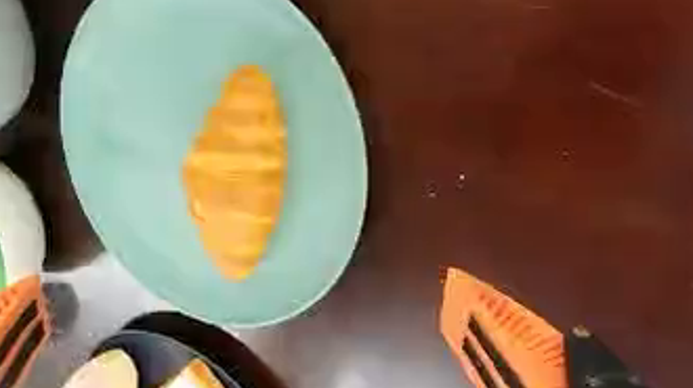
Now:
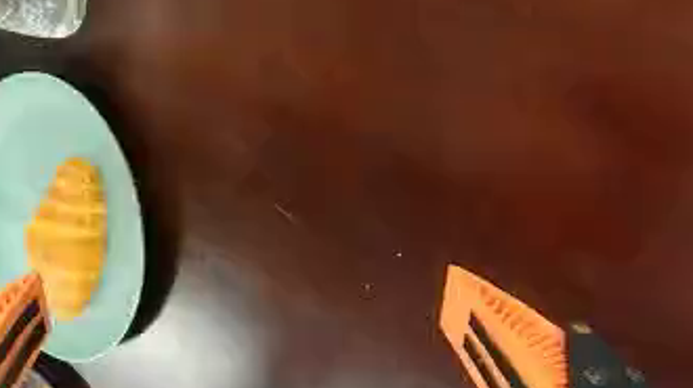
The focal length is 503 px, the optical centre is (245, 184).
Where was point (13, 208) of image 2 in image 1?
[130, 153]
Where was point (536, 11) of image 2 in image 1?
out of view
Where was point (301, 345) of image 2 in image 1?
[626, 271]
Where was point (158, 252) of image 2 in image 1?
[373, 178]
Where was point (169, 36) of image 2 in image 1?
out of view
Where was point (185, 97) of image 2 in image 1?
out of view
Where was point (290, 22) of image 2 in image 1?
out of view
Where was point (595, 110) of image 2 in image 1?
out of view
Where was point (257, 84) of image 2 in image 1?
out of view
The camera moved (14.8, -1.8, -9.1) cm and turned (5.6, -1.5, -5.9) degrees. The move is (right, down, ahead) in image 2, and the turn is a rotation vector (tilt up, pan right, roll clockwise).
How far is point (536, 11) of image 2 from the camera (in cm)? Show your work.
Match in image 1: out of view, so can't triangulate
Estimated depth ≈ 22.1 cm
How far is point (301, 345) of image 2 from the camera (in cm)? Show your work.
Match in image 1: (626, 271)
Lens distortion: small
Without the rotation = (626, 271) rotated by (-5.6, 1.5, 5.9) degrees = (643, 367)
Disparity in x = 643 - 301 = 342 px
Pixels from centre = 643 - 245 = 398 px
Depth = (focal length × move right - pixels from centre × move ahead) / disparity = (503 × 14.8 - 398 × (-9.1)) / 342 = (7444.4 - (-3621.8)) / 342 = 11066.2 / 342 = 32.4 cm
